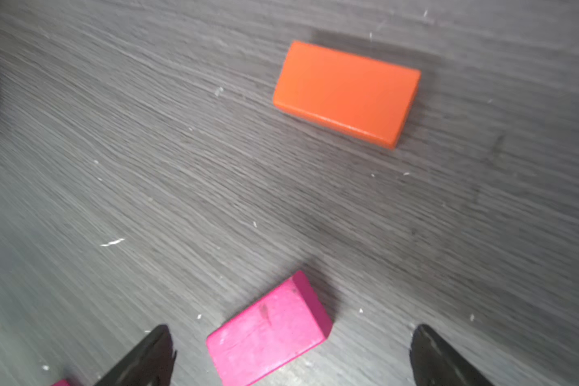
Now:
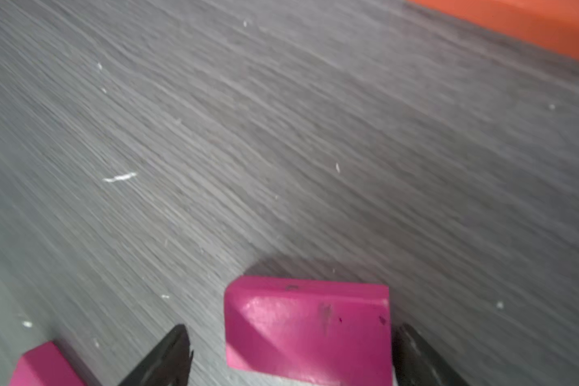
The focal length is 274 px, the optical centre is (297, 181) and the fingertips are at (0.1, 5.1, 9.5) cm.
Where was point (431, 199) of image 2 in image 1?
[312, 241]
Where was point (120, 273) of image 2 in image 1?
[115, 316]
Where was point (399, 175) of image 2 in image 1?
[292, 226]
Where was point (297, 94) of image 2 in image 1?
[226, 175]
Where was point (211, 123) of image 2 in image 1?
[172, 198]
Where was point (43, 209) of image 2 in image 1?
[57, 272]
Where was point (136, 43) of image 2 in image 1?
[120, 145]
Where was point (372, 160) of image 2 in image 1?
[275, 217]
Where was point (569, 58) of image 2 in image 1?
[375, 146]
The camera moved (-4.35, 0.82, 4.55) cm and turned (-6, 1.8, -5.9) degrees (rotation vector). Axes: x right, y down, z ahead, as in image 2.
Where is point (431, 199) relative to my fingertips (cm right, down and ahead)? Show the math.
In image 1: (312, 241)
Lens distortion: small
With the camera's turn undone = (312, 241) rotated by (6, -1.8, 5.9) degrees = (299, 212)
Shift in x = 299 - 431 = -132 px
Pixels from centre = 299 - 297 = 2 px
Depth = (focal length * move right - pixels from centre * move ahead) / shift = (274 * (-4.35) - 2 * 4.55) / (-132) = (-1191.9 - 9.1) / (-132) = -1201 / (-132) = 9.1 cm
Right of the camera = (x - centre x) * depth / focal length = (431 - 297) * 9.1 / 274 = 4.5 cm
Down from the camera = (y - centre y) * depth / focal length = (199 - 181) * 9.1 / 274 = 0.6 cm
Offset = (right, down, depth) - fingertips = (4.5, 0.6, 9.1) - (0.1, 5.1, 9.5) = (4.4, -4.5, -0.4) cm
Between the fingers? no
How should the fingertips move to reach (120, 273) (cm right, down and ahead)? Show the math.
In image 1: (115, 316)
Lens distortion: small
With the camera's turn undone = (115, 316) rotated by (6, -1.8, 5.9) degrees = (99, 265)
Shift in x = 99 - 120 = -21 px
Pixels from centre = 99 - 297 = -198 px
Depth = (focal length * move right - pixels from centre * move ahead) / shift = (274 * (-4.35) - (-198) * 4.55) / (-21) = (-1191.9 - (-900.9)) / (-21) = -291 / (-21) = 13.9 cm
Right of the camera ≈ -9.0 cm
Down from the camera ≈ 4.3 cm
Offset = (right, down, depth) - fingertips = (-9.0, 4.3, 13.9) - (0.1, 5.1, 9.5) = (-9.1, -0.8, 4.4) cm
Between the fingers? no
